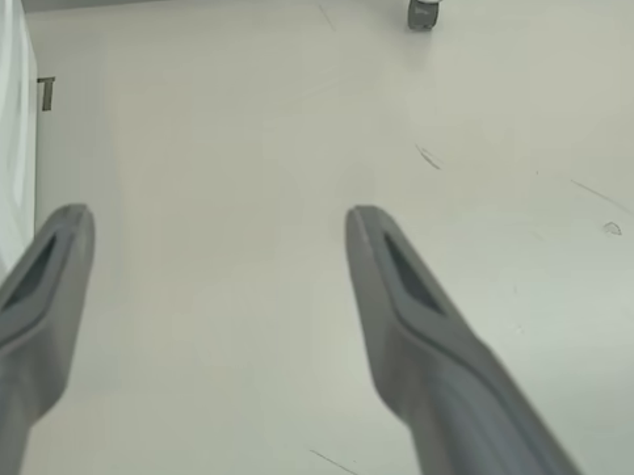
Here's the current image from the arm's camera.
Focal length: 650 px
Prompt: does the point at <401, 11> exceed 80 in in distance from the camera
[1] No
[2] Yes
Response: [1]

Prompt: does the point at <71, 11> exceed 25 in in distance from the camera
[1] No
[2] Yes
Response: [2]

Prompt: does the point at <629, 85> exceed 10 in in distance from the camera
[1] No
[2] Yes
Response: [2]

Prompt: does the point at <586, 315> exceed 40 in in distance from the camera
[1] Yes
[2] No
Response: [2]

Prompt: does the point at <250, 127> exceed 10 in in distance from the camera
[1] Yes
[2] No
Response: [1]

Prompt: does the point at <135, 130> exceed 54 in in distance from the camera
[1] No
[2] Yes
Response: [1]

